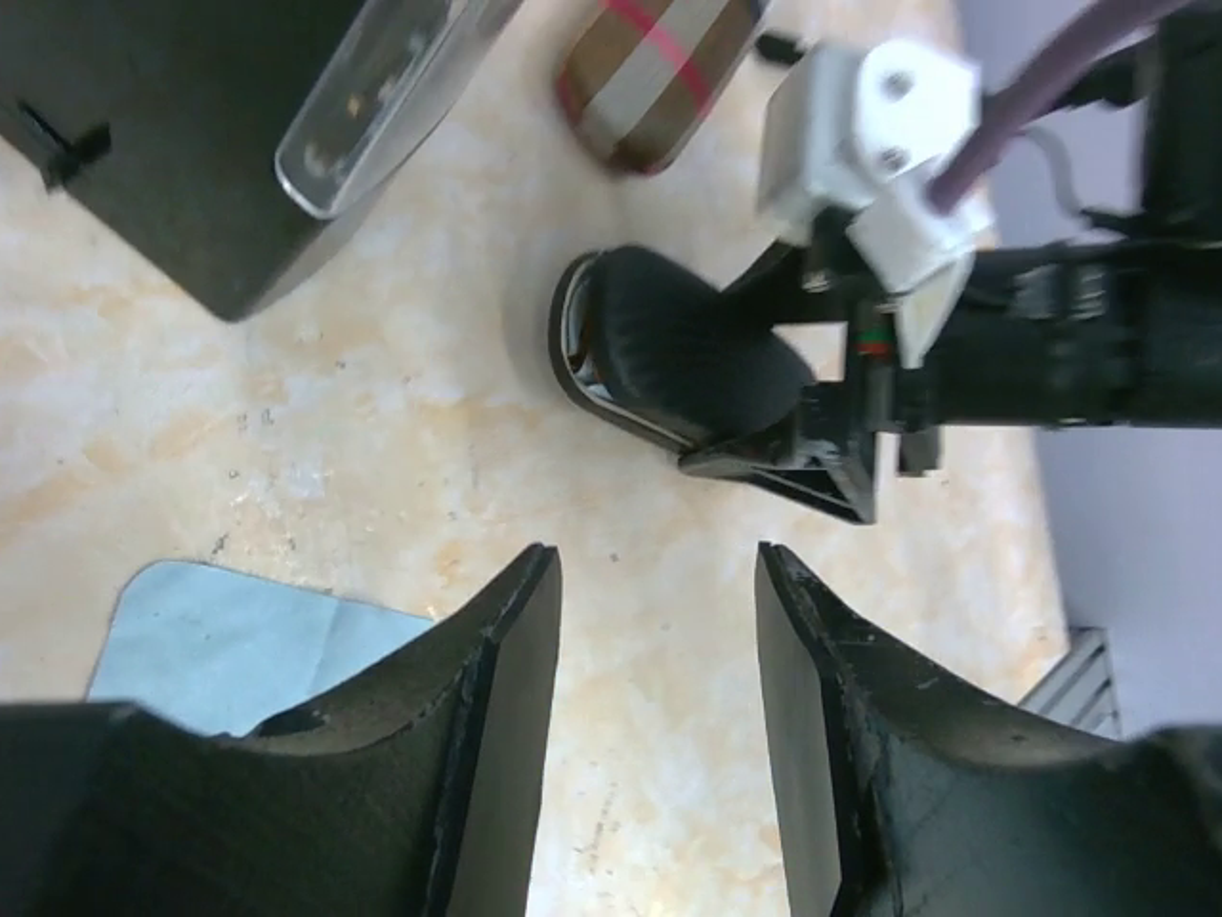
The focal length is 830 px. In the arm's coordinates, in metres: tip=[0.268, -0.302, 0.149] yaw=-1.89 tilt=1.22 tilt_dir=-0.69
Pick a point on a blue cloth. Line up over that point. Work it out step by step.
Blue cloth: at (235, 640)
Where the gripper would land: (330, 589)
Offset right in the image: about -0.026 m
Offset up in the image: about -0.015 m
Image right, in the arm's axes = (cos(yaw), sin(yaw)) = (cos(-1.89), sin(-1.89)) = (-0.314, -0.949)
Image up, in the arm's axes = (-sin(yaw), cos(yaw)) = (0.949, -0.314)
Move = offset right * image right + offset up * image up = -0.026 * (-0.314, -0.949) + (-0.015) * (0.949, -0.314) = (-0.006, 0.029) m
Goal = tip + move = (0.268, -0.302) + (-0.006, 0.029) = (0.262, -0.273) m
Distance to move = sqrt((-0.006)^2 + 0.029^2) = 0.030 m
Lined up already (within 0.02 m)? 0.030 >= 0.02, so no
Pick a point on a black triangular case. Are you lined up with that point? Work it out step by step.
Black triangular case: at (159, 155)
Where the gripper would land: (330, 589)
Offset right in the image: about -0.067 m
Offset up in the image: about 0.096 m
Image right, in the arm's axes = (cos(yaw), sin(yaw)) = (cos(-1.89), sin(-1.89)) = (-0.314, -0.949)
Image up, in the arm's axes = (-sin(yaw), cos(yaw)) = (0.949, -0.314)
Move = offset right * image right + offset up * image up = -0.067 * (-0.314, -0.949) + 0.096 * (0.949, -0.314) = (0.112, 0.033) m
Goal = tip + move = (0.268, -0.302) + (0.112, 0.033) = (0.380, -0.269) m
Distance to move = sqrt(0.112^2 + 0.033^2) = 0.117 m
Lined up (within 0.02 m)? 0.117 >= 0.02, so no
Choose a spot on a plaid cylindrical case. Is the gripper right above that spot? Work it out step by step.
Plaid cylindrical case: at (661, 48)
Where the gripper would land: (330, 589)
Offset right in the image: about 0.095 m
Offset up in the image: about 0.212 m
Image right, in the arm's axes = (cos(yaw), sin(yaw)) = (cos(-1.89), sin(-1.89)) = (-0.314, -0.949)
Image up, in the arm's axes = (-sin(yaw), cos(yaw)) = (0.949, -0.314)
Move = offset right * image right + offset up * image up = 0.095 * (-0.314, -0.949) + 0.212 * (0.949, -0.314) = (0.171, -0.157) m
Goal = tip + move = (0.268, -0.302) + (0.171, -0.157) = (0.439, -0.459) m
Distance to move = sqrt(0.171^2 + (-0.157)^2) = 0.232 m
Lined up (within 0.02 m)? 0.232 >= 0.02, so no
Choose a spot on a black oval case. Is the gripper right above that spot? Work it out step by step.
Black oval case: at (674, 354)
Where the gripper would land: (330, 589)
Offset right in the image: about 0.092 m
Offset up in the image: about 0.082 m
Image right, in the arm's axes = (cos(yaw), sin(yaw)) = (cos(-1.89), sin(-1.89)) = (-0.314, -0.949)
Image up, in the arm's axes = (-sin(yaw), cos(yaw)) = (0.949, -0.314)
Move = offset right * image right + offset up * image up = 0.092 * (-0.314, -0.949) + 0.082 * (0.949, -0.314) = (0.049, -0.113) m
Goal = tip + move = (0.268, -0.302) + (0.049, -0.113) = (0.317, -0.415) m
Distance to move = sqrt(0.049^2 + (-0.113)^2) = 0.123 m
Lined up (within 0.02 m)? 0.123 >= 0.02, so no
